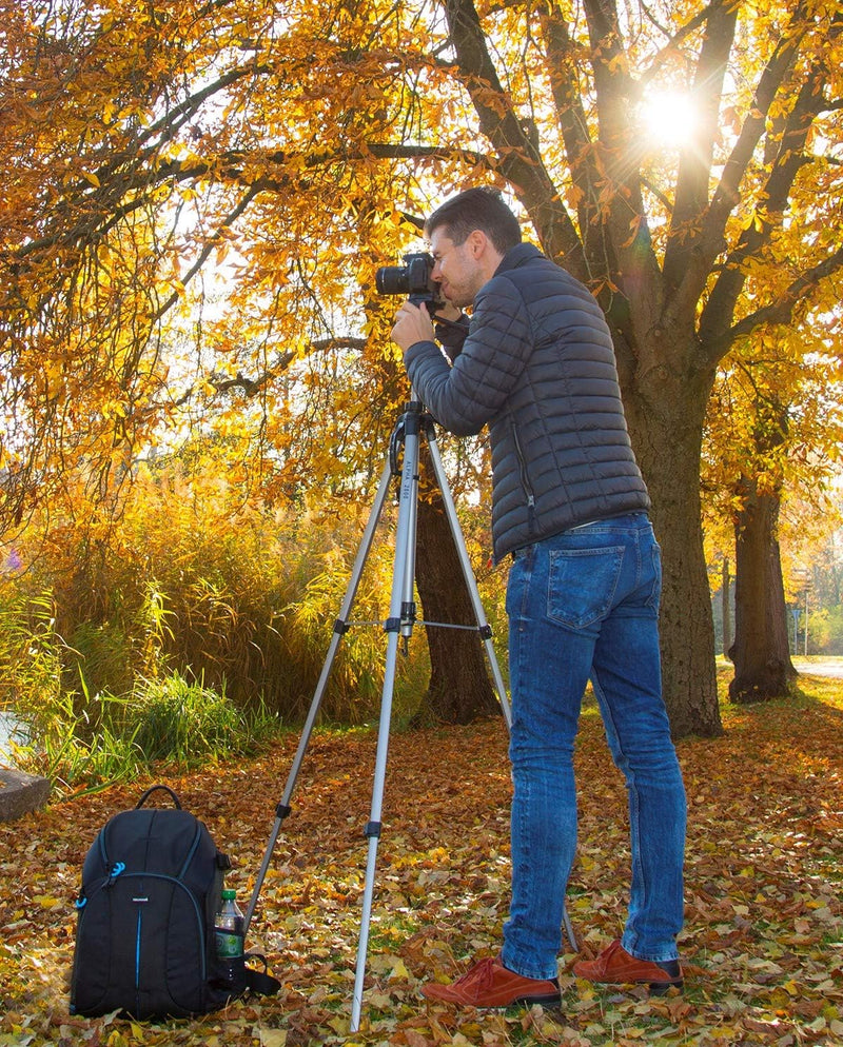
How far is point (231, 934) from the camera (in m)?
2.824
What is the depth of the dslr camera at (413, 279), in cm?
295.9
